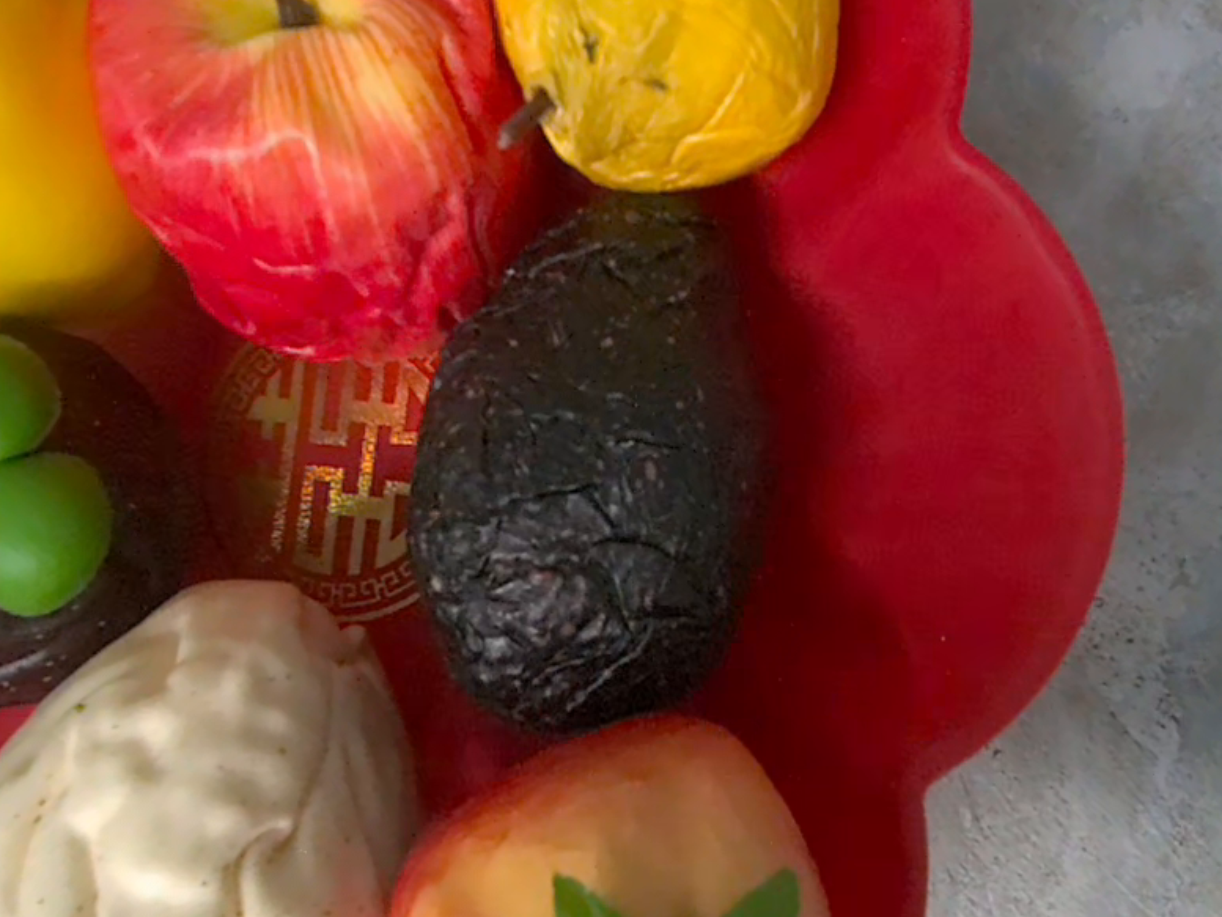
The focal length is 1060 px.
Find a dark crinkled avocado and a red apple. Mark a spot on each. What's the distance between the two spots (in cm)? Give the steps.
Dark crinkled avocado: at (584, 478), depth ≈ 14.7 cm
Red apple: at (288, 101), depth ≈ 14.0 cm
Gap in the image plane ≈ 6.1 cm
Depth gap = 14.7 - 14.0 = 0.7 cm
Total distance = √(gap in the image plane² + depth gap²) = √(6.1² + 0.7²) = 6.1 cm
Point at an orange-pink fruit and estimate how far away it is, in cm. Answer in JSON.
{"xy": [599, 856], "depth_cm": 12.1}
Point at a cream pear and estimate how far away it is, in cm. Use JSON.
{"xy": [183, 872], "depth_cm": 13.2}
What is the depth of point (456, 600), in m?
0.153
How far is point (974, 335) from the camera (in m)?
0.159
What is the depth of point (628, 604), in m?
0.148
